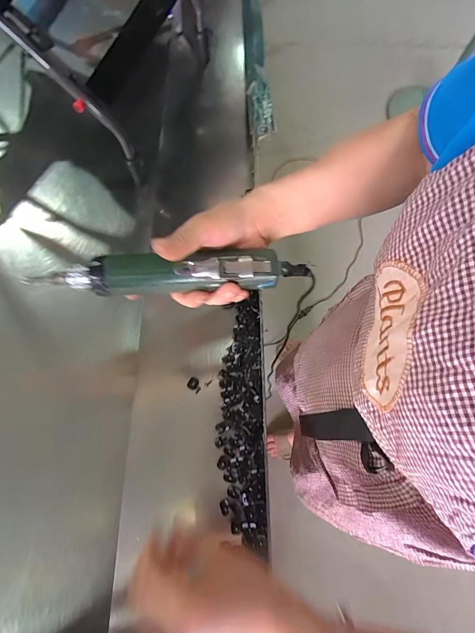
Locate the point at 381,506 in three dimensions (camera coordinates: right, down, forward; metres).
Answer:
(0.141, 0.186, 0.318)

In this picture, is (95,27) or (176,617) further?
(95,27)

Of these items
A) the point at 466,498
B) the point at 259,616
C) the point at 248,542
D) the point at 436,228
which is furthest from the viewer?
the point at 248,542

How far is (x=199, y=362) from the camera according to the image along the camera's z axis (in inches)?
29.26

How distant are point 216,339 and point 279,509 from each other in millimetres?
615

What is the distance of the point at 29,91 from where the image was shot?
0.737 meters

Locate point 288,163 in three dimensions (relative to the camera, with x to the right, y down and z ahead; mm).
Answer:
(249, -745, 1611)

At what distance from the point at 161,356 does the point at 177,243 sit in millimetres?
499

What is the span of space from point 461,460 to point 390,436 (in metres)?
0.068

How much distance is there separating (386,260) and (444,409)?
0.127m

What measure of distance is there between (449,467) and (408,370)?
5.7cm

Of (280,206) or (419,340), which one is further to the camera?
(280,206)

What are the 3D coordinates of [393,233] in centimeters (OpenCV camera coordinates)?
(12.3, -6.5, 25.8)

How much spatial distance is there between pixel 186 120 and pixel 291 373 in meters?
0.677

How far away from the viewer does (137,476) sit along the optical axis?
0.599 m

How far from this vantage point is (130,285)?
32.0cm

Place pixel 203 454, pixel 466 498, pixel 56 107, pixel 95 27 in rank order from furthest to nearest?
pixel 95 27
pixel 56 107
pixel 203 454
pixel 466 498

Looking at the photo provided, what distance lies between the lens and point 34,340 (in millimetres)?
674

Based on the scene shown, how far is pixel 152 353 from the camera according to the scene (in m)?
0.736

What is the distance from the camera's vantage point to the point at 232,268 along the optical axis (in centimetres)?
30.6

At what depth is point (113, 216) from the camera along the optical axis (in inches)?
26.30

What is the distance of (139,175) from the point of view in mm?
629

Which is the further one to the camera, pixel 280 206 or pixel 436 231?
pixel 280 206
